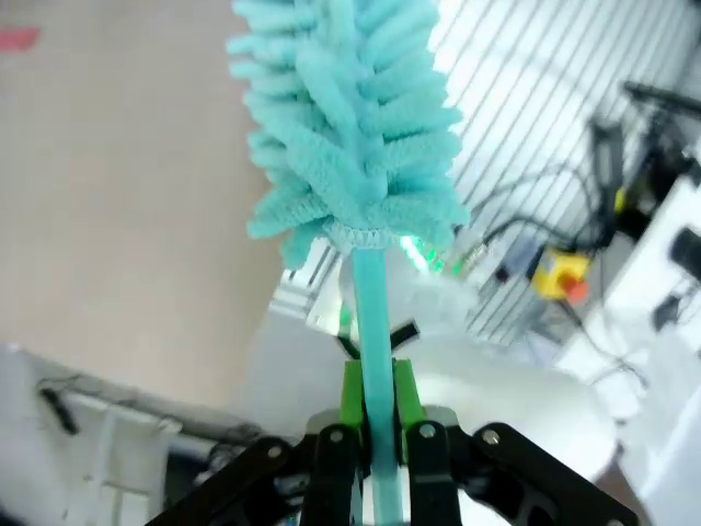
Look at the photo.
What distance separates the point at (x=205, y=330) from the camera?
0.418 m
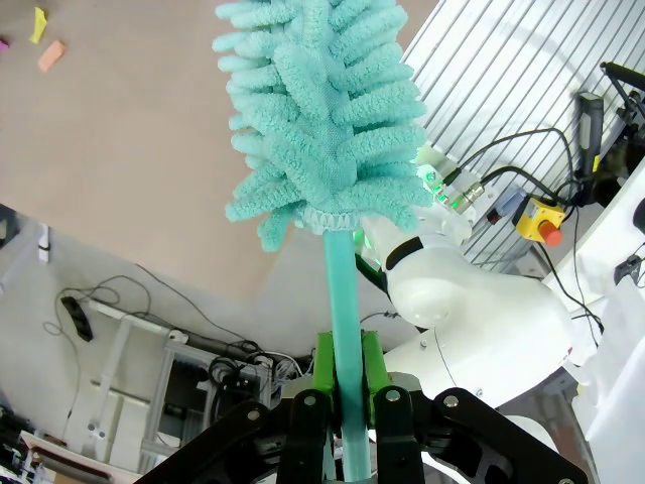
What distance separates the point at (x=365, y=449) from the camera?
0.117 m
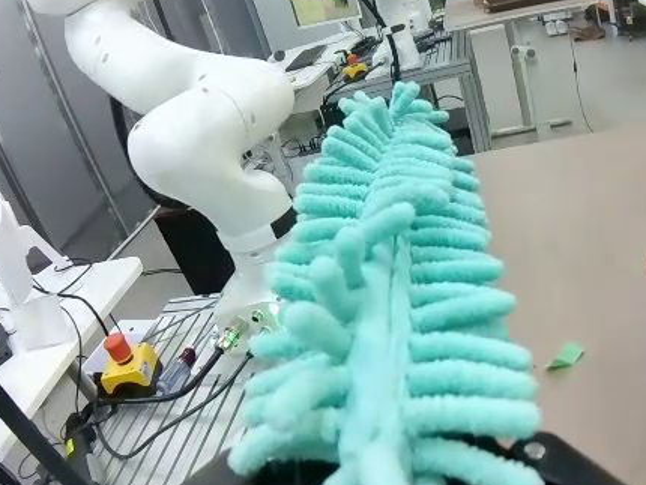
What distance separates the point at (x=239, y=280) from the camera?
0.787 m
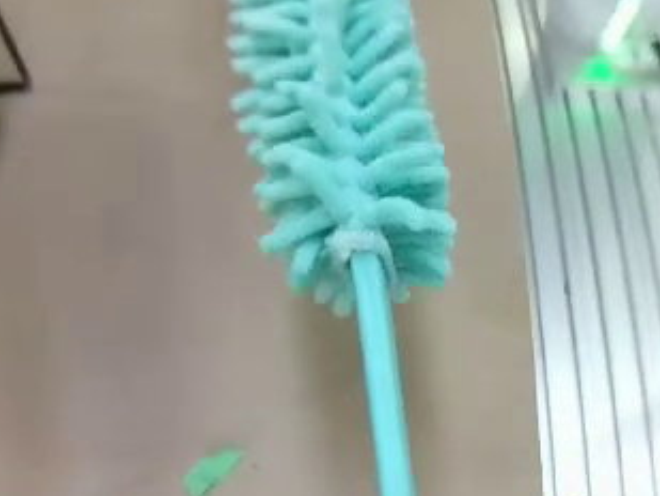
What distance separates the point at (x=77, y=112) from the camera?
0.605 m
